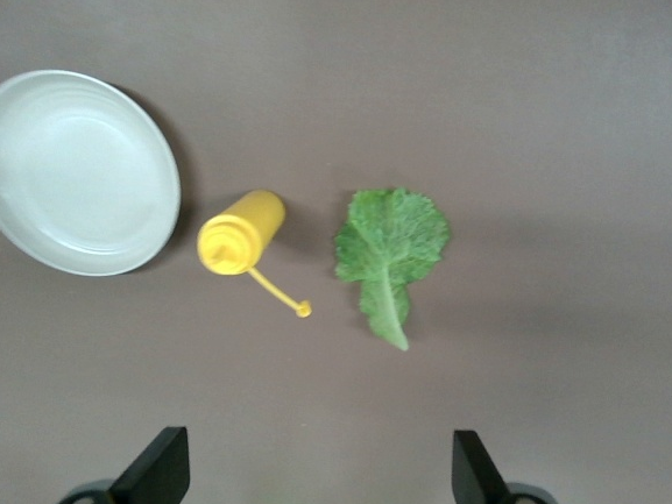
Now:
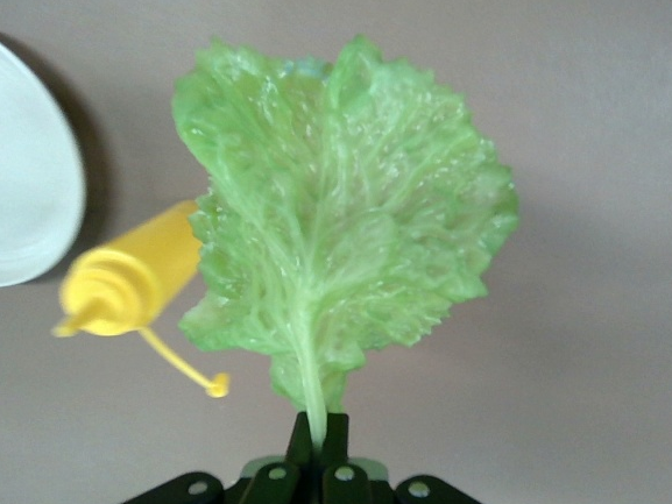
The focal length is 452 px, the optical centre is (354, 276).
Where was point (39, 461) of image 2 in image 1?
[144, 422]
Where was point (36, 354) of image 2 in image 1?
[142, 330]
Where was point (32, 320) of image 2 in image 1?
[139, 303]
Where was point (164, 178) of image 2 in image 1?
[236, 181]
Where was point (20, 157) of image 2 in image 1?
[133, 177]
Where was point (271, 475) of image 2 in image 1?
on the gripper
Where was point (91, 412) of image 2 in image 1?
[185, 375]
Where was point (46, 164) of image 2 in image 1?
[152, 179]
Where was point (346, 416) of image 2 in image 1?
on the gripper
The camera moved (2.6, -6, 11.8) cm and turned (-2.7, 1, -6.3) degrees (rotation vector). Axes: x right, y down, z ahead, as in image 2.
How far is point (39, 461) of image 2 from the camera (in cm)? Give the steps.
Same point in image 1: (144, 422)
Lens distortion: small
Corrected for the turn = (144, 422) rotated by (2.7, -1, 6.3) degrees = (124, 376)
Parallax in x = 124 - 39 = 85 px
Pixels from centre = 124 - 354 = -230 px
Depth = (focal length * move right - pixels from centre * move ahead) / parallax = (452 * 2.6 - (-230) * 11.8) / 85 = (1175.2 - (-2714)) / 85 = 3889.2 / 85 = 45.8 cm
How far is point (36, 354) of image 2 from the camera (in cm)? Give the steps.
Same point in image 1: (142, 330)
Lens distortion: small
Corrected for the turn = (142, 330) rotated by (2.7, -1, 6.3) degrees = (130, 285)
Parallax in x = 130 - 36 = 94 px
Pixels from centre = 130 - 354 = -224 px
Depth = (focal length * move right - pixels from centre * move ahead) / parallax = (452 * 2.6 - (-224) * 11.8) / 94 = (1175.2 - (-2643.2)) / 94 = 3818.4 / 94 = 40.6 cm
